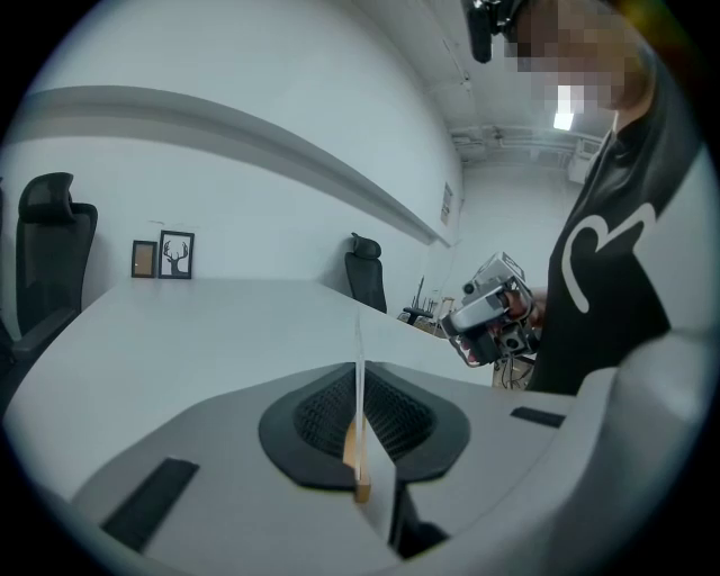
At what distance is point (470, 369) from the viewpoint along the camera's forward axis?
0.372 metres

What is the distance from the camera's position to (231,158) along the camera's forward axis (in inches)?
20.86

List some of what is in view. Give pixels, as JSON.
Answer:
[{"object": "wooden holder", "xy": [356, 452]}, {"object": "card", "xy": [359, 366]}]

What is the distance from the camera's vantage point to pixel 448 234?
218.0cm

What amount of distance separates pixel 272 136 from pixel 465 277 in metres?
2.709

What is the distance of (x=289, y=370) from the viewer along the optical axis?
27.4cm

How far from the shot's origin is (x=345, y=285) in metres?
1.230

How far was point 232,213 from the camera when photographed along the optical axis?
62.4cm

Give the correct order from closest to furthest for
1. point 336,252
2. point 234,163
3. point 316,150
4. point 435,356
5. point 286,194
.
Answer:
point 435,356
point 234,163
point 316,150
point 286,194
point 336,252

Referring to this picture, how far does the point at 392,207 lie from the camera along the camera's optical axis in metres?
1.358

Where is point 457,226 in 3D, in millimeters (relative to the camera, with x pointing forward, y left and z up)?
(2393, -1573, 942)

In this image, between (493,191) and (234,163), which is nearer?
(234,163)

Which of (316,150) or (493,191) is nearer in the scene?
(316,150)

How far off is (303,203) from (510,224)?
269.3 centimetres

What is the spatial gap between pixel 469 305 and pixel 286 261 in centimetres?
88.6

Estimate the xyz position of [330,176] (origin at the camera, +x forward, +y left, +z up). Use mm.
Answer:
(894, 165, 650)

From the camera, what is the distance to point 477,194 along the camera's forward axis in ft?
7.132

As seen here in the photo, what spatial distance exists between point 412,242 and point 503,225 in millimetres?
1566
